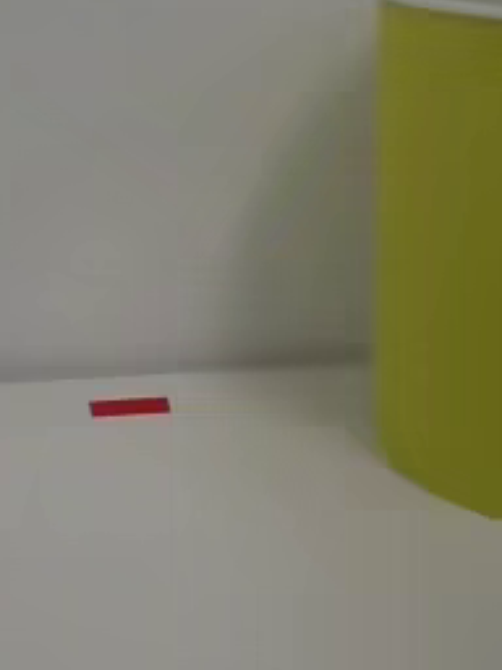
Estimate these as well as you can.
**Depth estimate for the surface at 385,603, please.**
44.0 cm, roughly.

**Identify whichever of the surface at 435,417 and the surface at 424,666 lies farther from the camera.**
The surface at 435,417 lies farther out.

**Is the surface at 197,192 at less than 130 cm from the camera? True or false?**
True.

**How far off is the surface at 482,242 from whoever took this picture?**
Looks like 44.9 cm.

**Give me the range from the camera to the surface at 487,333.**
Approximately 46.5 cm.

